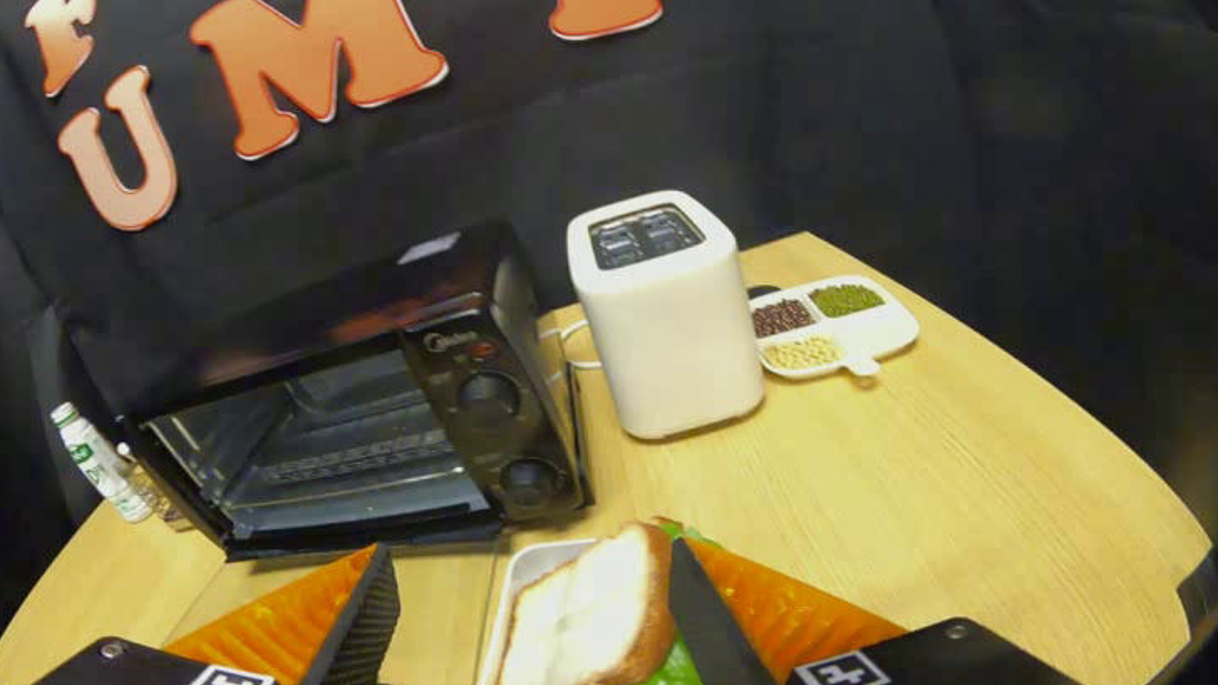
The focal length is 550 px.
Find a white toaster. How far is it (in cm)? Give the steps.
Pixel: (664, 314)
Edges: (591, 336), (746, 291)
Size in pixels = √((746 − 591)² + (336 − 291)²) = 161 px
Real size ≈ 10.7 cm
Depth = focal length × real size / size in pixels = 550 × 10.7 / 161 = 36.6 cm
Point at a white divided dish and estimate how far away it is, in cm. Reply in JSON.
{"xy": [835, 327], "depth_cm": 40.4}
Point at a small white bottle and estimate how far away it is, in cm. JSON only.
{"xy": [96, 461], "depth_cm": 46.8}
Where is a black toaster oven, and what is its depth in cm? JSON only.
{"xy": [362, 407], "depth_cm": 50.5}
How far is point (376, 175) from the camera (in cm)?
68.8
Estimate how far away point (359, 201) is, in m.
0.705
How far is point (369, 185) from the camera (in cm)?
69.4
